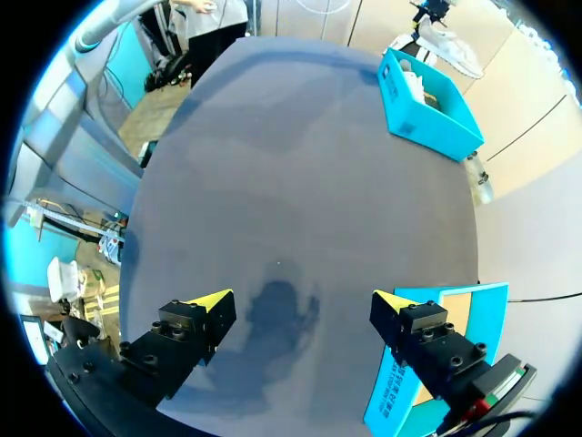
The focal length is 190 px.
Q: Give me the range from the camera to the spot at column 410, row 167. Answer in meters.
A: 0.436
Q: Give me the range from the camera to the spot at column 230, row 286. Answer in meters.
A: 0.330
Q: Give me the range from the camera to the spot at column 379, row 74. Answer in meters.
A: 0.514
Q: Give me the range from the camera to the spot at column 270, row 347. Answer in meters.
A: 0.309
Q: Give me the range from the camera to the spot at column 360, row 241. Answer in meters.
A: 0.374
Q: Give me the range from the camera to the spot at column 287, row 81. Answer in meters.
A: 0.477
